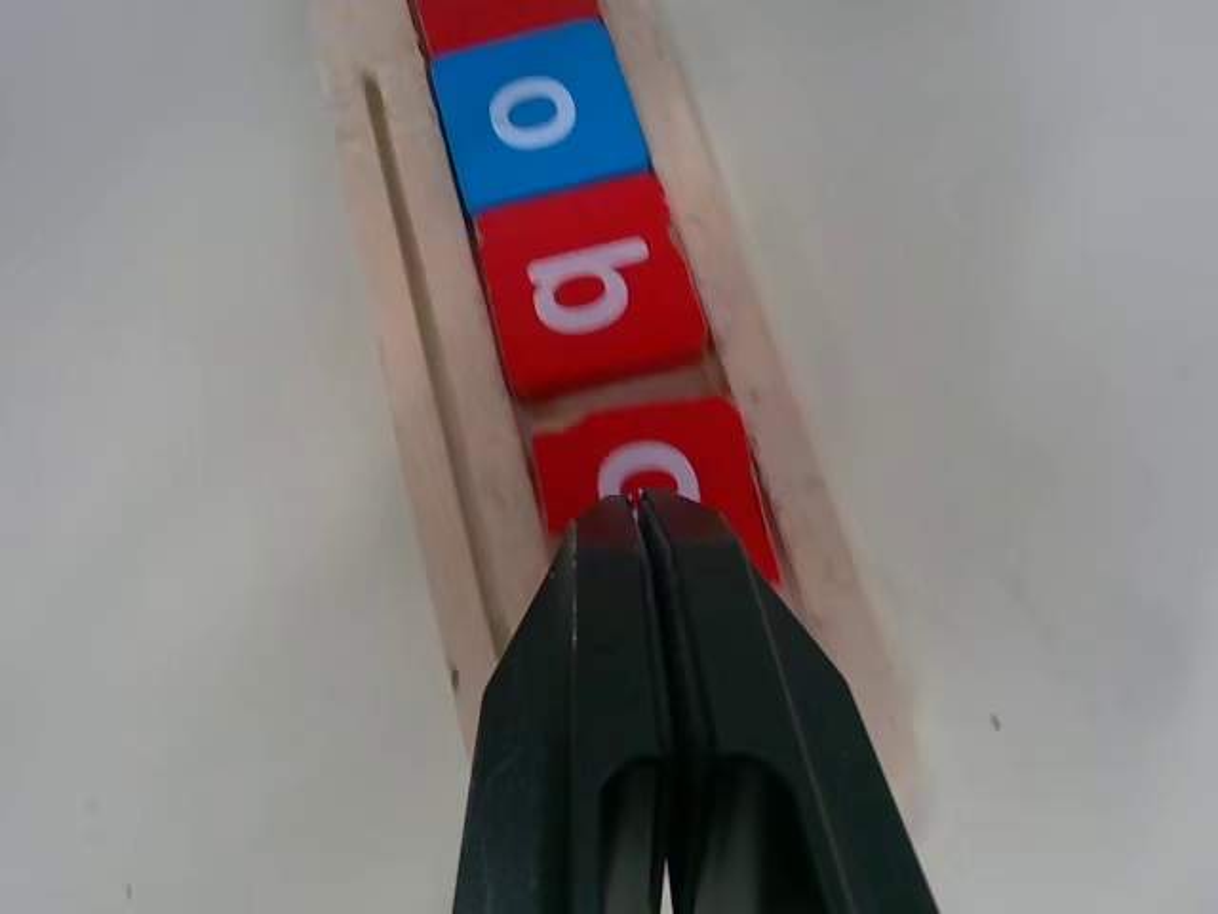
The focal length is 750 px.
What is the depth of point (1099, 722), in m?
0.120
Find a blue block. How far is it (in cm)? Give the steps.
Position in the image: (539, 119)
Opposite edges: (448, 138), (626, 90)
Size in the image = √((626 - 448)² + (138 - 90)²) = 184 px
True size ≈ 3.0 cm
Distance = focal length · true size / size in the image = 750 · 3.0 / 184 = 12.2 cm
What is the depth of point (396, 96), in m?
0.132
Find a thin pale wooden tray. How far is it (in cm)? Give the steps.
Position in the image: (463, 429)
Opposite edges: (400, 445), (781, 361)
Size in the image = √((781 - 400)² + (445 - 361)²) = 390 px
True size ≈ 6.1 cm
Distance = focal length · true size / size in the image = 750 · 6.1 / 390 = 11.7 cm
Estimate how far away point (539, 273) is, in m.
0.118
